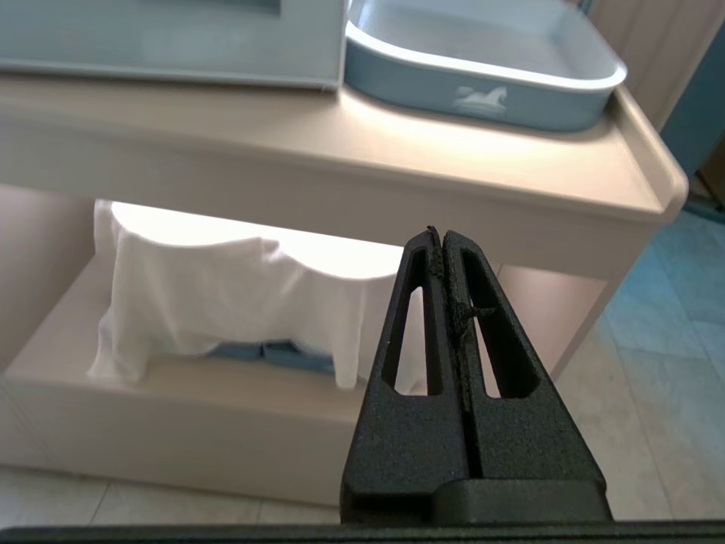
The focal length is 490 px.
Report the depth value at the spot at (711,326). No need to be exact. Its depth is about 160 centimeters.
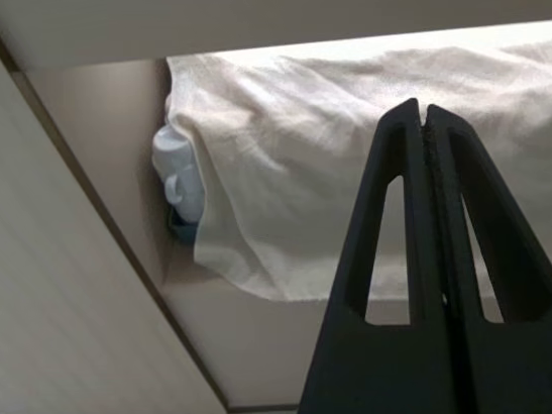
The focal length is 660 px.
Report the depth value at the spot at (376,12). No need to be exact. Its depth is about 54 centimeters.
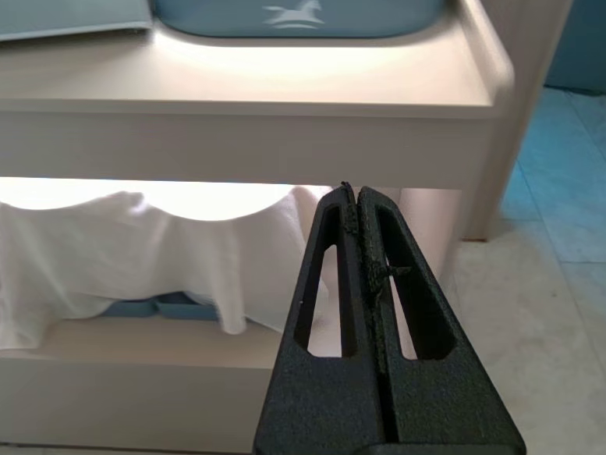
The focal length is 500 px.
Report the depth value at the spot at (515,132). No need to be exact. Its depth is about 126 centimeters.
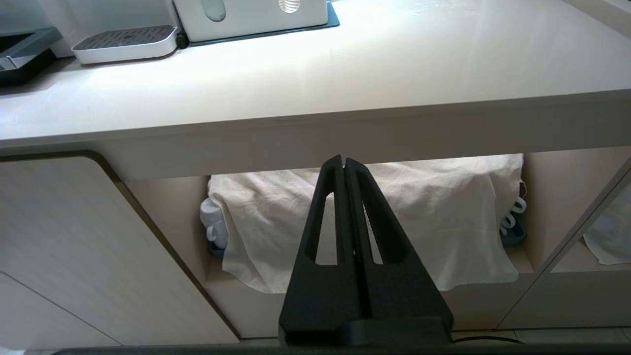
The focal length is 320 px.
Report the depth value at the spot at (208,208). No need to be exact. Its depth is about 75 centimeters.
